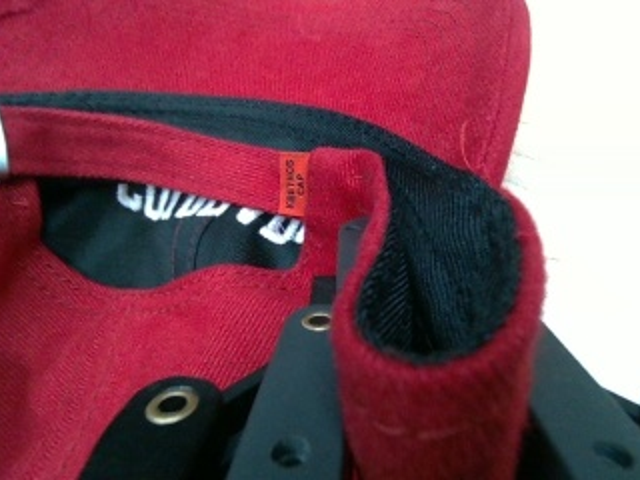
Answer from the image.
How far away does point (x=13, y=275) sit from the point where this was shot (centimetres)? 15.3 centimetres or so.
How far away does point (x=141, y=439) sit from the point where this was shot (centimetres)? 5.7 centimetres or so.
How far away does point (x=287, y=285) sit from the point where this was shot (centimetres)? 12.4 centimetres or so.
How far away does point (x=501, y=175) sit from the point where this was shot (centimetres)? 11.6 centimetres or so.
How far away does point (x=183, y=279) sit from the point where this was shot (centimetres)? 14.0 centimetres or so.
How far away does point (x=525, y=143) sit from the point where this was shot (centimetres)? 12.6 centimetres or so.
